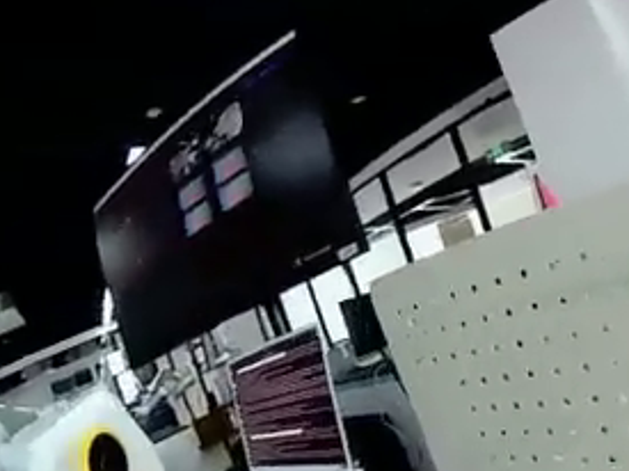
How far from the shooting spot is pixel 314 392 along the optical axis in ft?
2.434

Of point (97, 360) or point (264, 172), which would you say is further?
point (97, 360)

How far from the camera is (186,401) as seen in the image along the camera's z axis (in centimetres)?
454.3

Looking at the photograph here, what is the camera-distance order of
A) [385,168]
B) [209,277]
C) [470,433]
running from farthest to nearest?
[385,168], [209,277], [470,433]

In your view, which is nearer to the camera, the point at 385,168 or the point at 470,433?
the point at 470,433

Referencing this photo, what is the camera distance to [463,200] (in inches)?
166.54

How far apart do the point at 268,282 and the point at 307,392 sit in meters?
0.195

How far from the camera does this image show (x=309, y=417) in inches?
29.44

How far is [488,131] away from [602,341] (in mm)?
3916

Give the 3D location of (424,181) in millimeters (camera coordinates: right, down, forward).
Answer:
(1031, -527, 4598)

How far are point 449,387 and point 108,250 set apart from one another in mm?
775

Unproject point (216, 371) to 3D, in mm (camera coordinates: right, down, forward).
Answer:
(-1014, 1252, 4596)

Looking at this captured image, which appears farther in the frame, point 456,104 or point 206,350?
point 206,350

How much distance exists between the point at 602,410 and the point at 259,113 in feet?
1.966

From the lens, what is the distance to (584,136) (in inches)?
94.48

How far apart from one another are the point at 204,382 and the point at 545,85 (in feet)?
12.173

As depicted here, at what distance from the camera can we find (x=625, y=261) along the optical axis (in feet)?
0.831

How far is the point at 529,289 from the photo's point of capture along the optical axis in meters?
0.321

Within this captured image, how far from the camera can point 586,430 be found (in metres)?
0.291

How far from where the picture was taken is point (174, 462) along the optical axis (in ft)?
12.986

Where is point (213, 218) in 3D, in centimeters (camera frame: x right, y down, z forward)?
(-16.2, -3.2, 76.4)

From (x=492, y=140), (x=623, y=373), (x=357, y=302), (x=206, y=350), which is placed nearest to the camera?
(x=623, y=373)

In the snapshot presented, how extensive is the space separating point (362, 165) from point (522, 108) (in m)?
2.406
